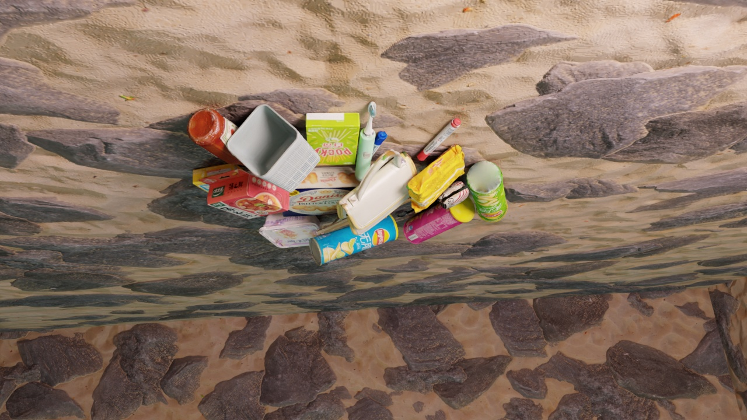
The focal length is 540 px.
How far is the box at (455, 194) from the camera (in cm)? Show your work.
Edge pixels: (441, 205), (466, 185)
Physical size across the line of sight ≈ 6.6 cm
Apparent size = √((466 - 441)² + (205 - 185)²) = 32 px
Depth = focal length × physical size / apparent size = 540 × 6.6 / 32 = 111.4 cm
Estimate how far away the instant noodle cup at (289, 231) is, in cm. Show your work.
Edge pixels: (259, 229), (316, 232)
Physical size across the line of sight ≈ 14.1 cm
Apparent size = √((316 - 259)² + (232 - 229)²) = 57 px
Depth = focal length × physical size / apparent size = 540 × 14.1 / 57 = 133.6 cm
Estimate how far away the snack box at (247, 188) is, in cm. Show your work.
Edge pixels: (193, 176), (288, 209)
Physical size across the line of sight ≈ 18.7 cm
Apparent size = √((288 - 193)² + (209 - 176)²) = 101 px
Depth = focal length × physical size / apparent size = 540 × 18.7 / 101 = 100.0 cm
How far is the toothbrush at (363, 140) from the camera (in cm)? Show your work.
Edge pixels: (372, 101), (360, 180)
Physical size across the line of sight ≈ 13.7 cm
Apparent size = √((372 - 360)² + (180 - 101)²) = 80 px
Depth = focal length × physical size / apparent size = 540 × 13.7 / 80 = 92.5 cm
